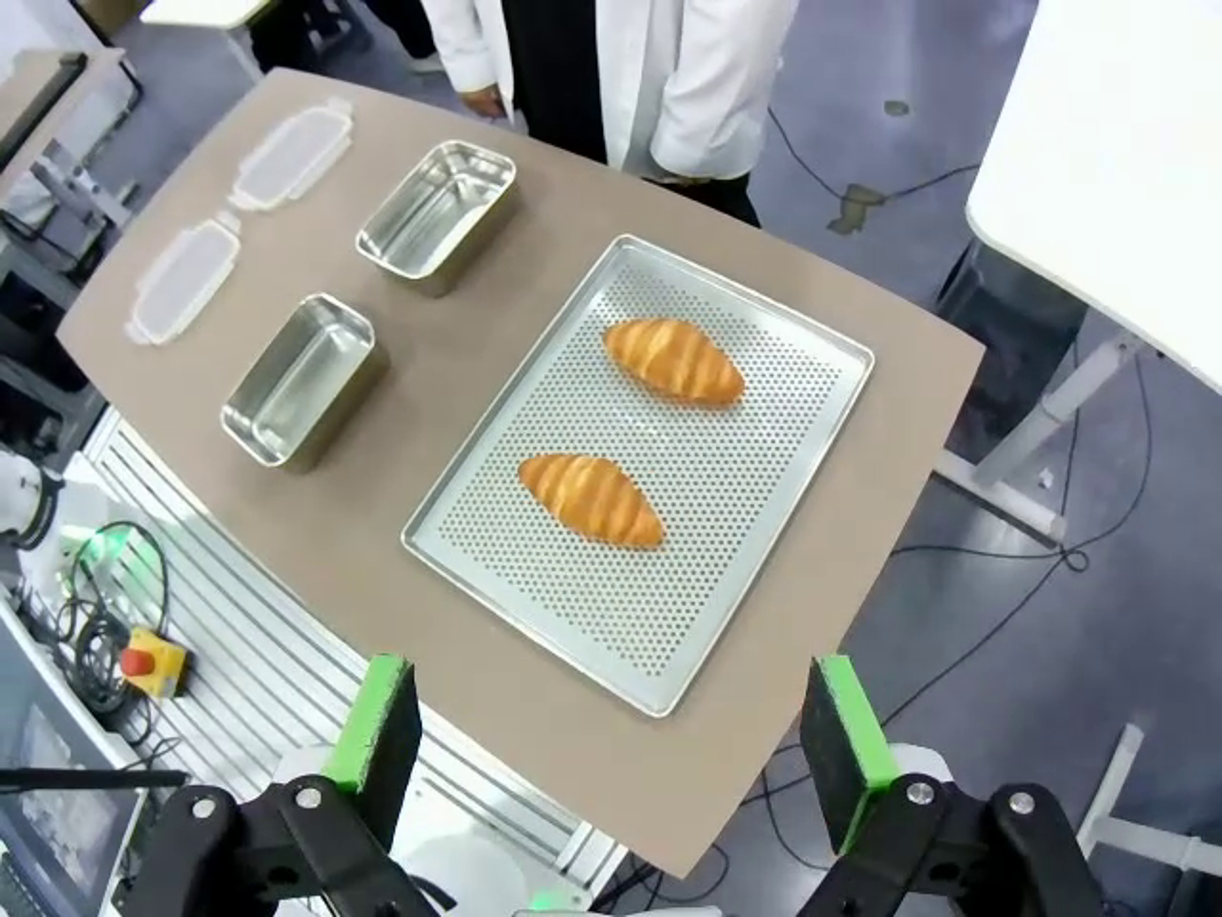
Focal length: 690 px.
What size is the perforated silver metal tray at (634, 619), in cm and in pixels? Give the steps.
Real size ≈ 41.2 cm
Edges: (527, 635), (754, 292)
Size in the image = √((754 − 527)² + (635 − 292)²) = 411 px
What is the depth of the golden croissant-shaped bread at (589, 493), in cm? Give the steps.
Real size ≈ 12.4 cm
Edges: (546, 455), (647, 545)
Size in the image = √((647 − 546)² + (545 − 455)²) = 135 px
Depth = focal length × real size / size in the image = 690 × 12.4 / 135 = 63.4 cm
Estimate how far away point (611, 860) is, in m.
0.669
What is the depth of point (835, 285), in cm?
69.0
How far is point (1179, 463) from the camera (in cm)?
140.1
